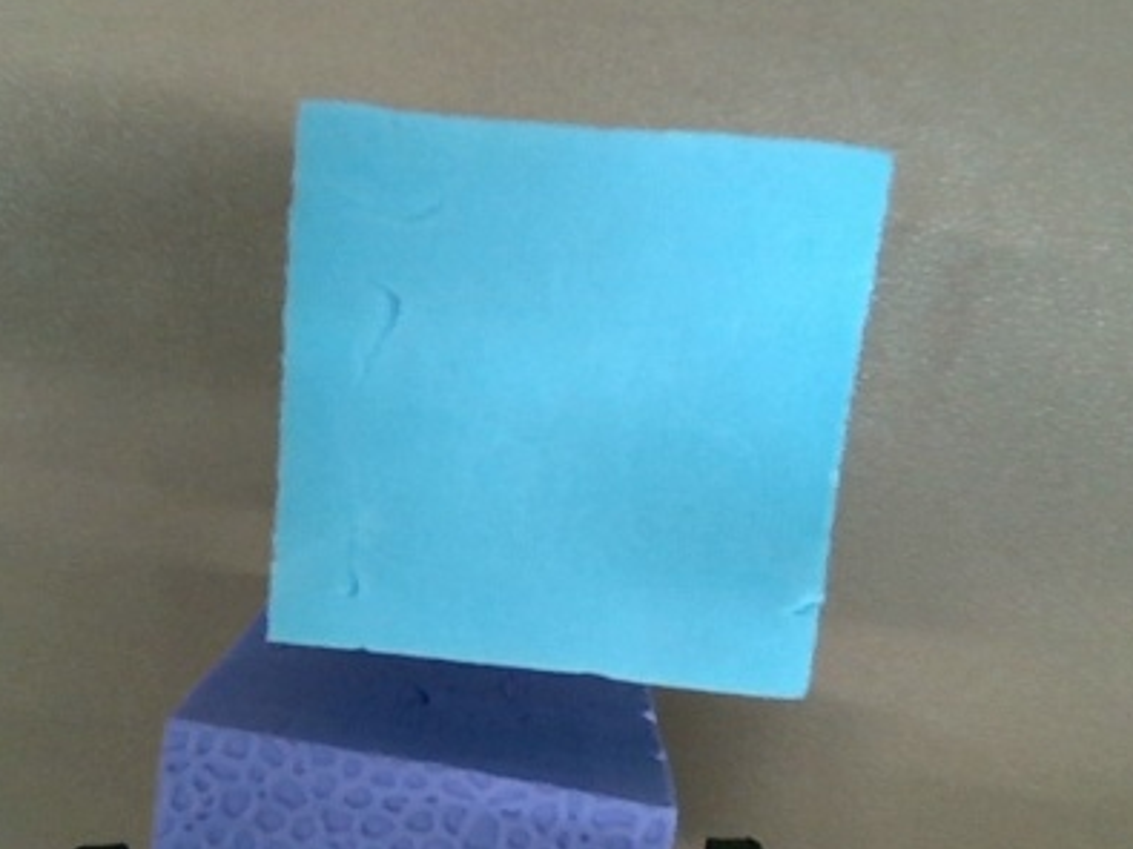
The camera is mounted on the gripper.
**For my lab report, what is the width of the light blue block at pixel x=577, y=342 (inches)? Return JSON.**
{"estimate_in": 2.3}

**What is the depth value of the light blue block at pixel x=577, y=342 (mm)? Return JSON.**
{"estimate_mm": 117}

